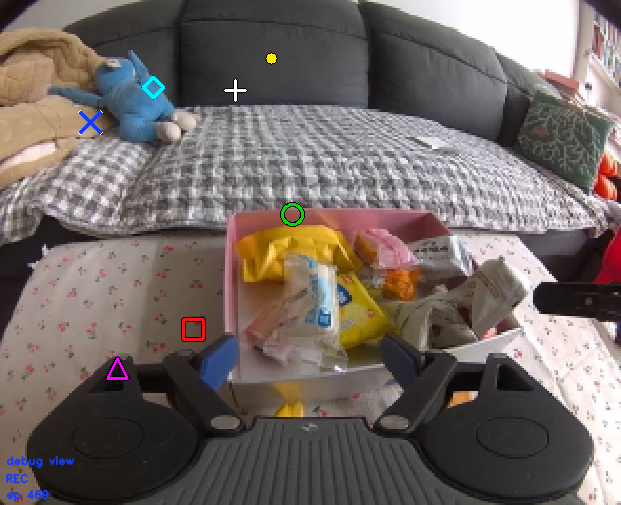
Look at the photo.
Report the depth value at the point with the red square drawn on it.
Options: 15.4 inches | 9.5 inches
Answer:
9.5 inches
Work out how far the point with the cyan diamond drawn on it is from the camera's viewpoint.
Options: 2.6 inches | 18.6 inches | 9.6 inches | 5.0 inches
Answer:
18.6 inches
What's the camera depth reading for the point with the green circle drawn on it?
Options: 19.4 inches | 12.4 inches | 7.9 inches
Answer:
12.4 inches
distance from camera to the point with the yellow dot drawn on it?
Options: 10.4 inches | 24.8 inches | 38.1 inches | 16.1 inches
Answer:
24.8 inches
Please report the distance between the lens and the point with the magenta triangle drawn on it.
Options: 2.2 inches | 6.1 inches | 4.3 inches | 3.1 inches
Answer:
3.1 inches
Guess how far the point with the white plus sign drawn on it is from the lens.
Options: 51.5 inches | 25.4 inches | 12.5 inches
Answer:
25.4 inches
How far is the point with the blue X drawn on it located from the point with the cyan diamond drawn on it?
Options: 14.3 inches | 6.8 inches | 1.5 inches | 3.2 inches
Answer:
6.8 inches
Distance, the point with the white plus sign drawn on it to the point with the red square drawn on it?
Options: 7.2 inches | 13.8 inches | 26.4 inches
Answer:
26.4 inches
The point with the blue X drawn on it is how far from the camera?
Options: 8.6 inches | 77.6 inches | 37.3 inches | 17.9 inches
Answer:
17.9 inches
